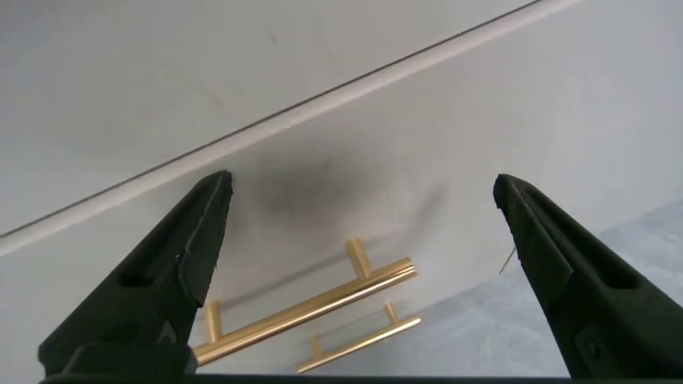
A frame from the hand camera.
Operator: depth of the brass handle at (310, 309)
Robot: around 0.189 metres
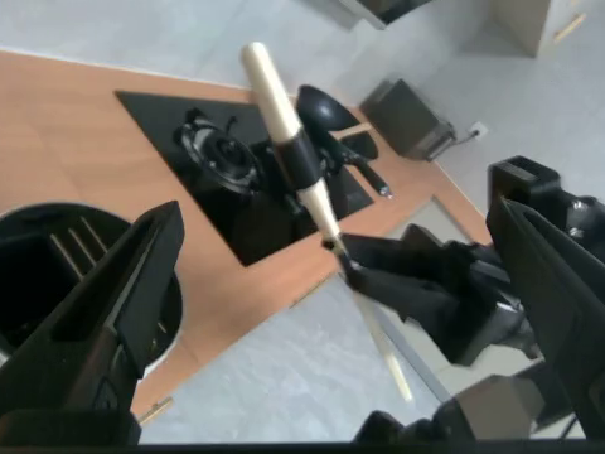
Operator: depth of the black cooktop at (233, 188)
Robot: around 0.811 metres
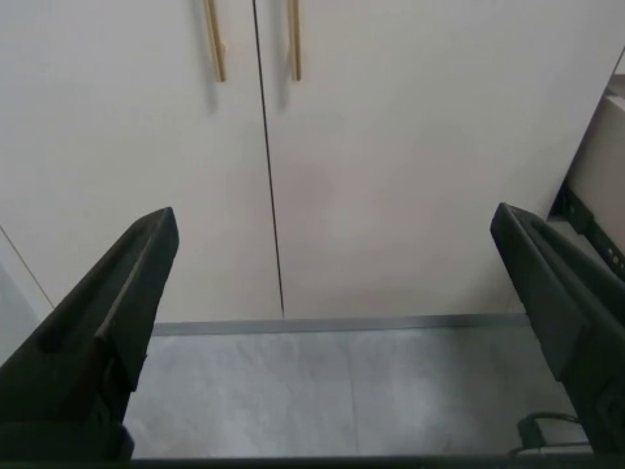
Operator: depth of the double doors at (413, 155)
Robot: around 0.565 metres
